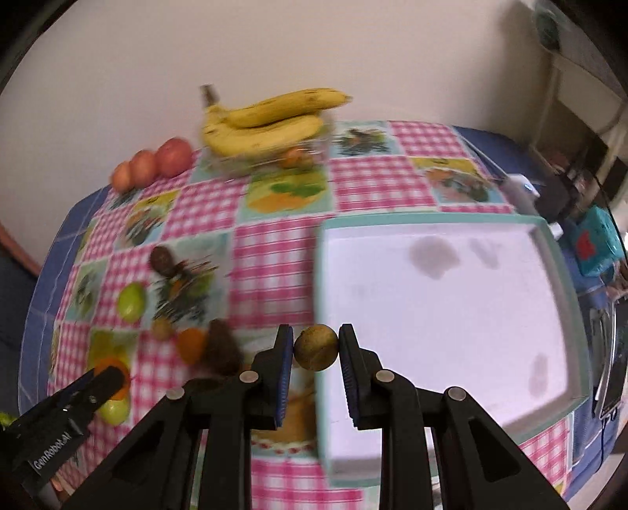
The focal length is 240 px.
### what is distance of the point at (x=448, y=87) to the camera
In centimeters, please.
Approx. 30.3 cm

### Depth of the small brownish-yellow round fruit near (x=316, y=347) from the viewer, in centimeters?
Approx. 10.9 cm

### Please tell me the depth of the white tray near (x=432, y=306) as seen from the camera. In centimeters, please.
Approx. 20.0 cm

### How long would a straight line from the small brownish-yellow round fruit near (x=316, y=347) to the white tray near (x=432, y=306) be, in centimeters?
Approx. 14.1 cm

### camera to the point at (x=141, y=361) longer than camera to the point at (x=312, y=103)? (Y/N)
N

